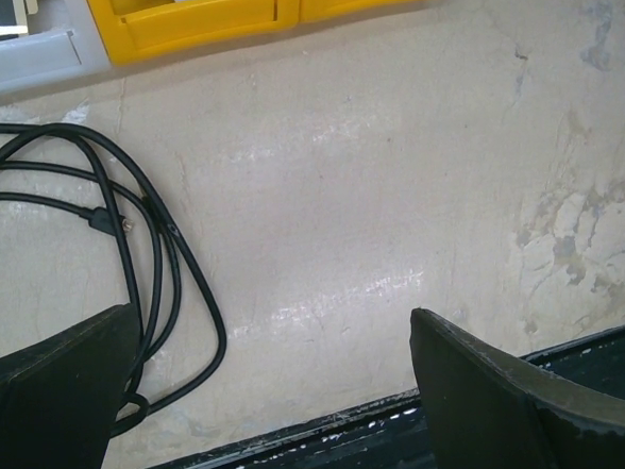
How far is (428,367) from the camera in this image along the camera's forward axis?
12.7cm

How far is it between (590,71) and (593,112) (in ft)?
0.113

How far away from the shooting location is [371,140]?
34.9 centimetres

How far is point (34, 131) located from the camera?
0.273m

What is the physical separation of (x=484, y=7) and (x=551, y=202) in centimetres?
17.1

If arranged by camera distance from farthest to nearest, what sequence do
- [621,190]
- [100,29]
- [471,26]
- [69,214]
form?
[621,190]
[471,26]
[69,214]
[100,29]

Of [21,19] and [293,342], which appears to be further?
[293,342]

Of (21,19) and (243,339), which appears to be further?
(243,339)

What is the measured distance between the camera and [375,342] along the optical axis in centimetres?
36.6

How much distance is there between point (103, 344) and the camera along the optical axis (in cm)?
11.7

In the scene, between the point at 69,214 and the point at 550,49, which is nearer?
the point at 69,214

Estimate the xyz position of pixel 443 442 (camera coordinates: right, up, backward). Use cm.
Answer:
(3.3, -5.2, -11.4)

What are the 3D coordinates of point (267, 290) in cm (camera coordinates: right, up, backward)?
(-3.4, -4.2, -33.6)

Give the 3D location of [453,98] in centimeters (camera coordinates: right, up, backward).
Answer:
(11.1, 10.7, -36.5)

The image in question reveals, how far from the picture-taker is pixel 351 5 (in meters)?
0.302

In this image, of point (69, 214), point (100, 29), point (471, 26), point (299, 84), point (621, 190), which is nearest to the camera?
point (100, 29)

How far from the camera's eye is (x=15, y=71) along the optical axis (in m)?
0.247

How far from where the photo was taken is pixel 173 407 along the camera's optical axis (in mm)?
324

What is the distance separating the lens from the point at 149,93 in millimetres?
301

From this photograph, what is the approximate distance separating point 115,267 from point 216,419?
13.4 centimetres

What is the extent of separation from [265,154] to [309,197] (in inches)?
1.77

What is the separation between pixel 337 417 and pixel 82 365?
0.955 feet

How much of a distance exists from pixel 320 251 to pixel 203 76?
0.149m
